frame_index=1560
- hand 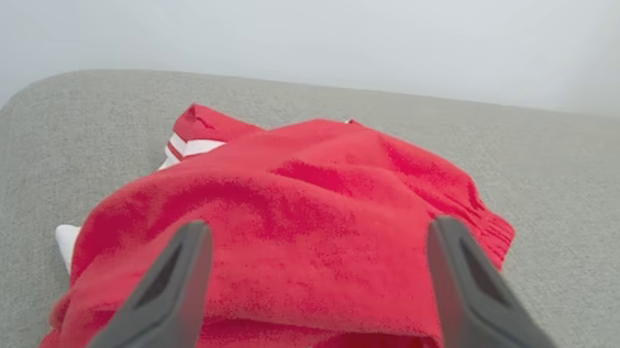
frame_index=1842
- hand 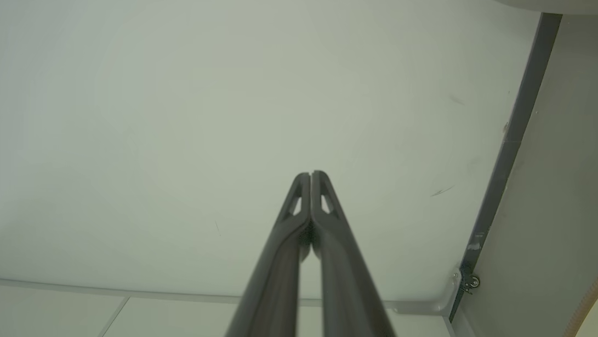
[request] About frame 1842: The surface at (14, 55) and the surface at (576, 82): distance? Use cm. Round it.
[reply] Around 131 centimeters, point to point.
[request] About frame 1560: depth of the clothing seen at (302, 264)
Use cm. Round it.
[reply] Maybe 16 centimeters.
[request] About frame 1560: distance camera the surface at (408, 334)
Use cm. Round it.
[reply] The depth is 15 centimeters.
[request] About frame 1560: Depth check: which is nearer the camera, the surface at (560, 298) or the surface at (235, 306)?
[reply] The surface at (235, 306) sits closer.
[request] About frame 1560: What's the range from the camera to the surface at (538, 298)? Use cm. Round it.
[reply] Looks like 34 centimeters.
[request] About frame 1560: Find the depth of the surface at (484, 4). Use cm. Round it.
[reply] Estimated at 80 centimeters.
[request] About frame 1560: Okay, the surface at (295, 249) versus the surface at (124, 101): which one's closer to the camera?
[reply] the surface at (295, 249)
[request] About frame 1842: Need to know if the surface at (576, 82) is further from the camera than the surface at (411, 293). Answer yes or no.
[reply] no
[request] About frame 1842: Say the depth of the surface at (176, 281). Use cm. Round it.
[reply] About 100 centimeters.
